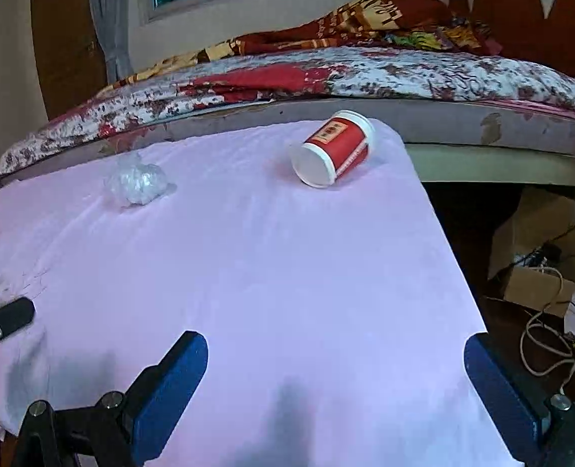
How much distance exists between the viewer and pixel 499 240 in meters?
0.75

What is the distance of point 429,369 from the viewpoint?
0.500 feet

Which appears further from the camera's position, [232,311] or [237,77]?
[237,77]

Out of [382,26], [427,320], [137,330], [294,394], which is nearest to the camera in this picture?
[294,394]

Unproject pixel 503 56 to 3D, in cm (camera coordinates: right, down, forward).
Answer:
(88.4, -78.5, 91.9)

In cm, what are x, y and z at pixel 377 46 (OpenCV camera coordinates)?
(34.0, -77.5, 106.7)

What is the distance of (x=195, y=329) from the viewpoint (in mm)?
208

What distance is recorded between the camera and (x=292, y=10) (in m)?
1.58

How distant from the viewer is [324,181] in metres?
0.32

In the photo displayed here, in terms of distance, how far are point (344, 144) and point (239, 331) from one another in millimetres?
213

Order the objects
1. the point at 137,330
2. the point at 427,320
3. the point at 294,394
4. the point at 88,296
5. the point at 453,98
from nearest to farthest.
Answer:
1. the point at 294,394
2. the point at 427,320
3. the point at 137,330
4. the point at 88,296
5. the point at 453,98

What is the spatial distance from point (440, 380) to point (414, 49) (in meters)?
1.30

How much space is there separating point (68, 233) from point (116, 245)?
0.13m

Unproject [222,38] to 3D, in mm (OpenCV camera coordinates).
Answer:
(-465, -1258, 1701)

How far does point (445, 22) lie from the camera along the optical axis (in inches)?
38.45

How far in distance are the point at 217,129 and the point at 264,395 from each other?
1.794 feet

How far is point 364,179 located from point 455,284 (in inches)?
6.79

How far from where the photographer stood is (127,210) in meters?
0.37

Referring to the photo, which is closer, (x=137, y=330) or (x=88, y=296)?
(x=137, y=330)

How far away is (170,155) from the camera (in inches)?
19.86

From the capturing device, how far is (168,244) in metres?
0.30

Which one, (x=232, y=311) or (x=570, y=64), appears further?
(x=570, y=64)

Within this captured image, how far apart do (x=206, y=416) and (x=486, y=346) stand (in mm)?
152
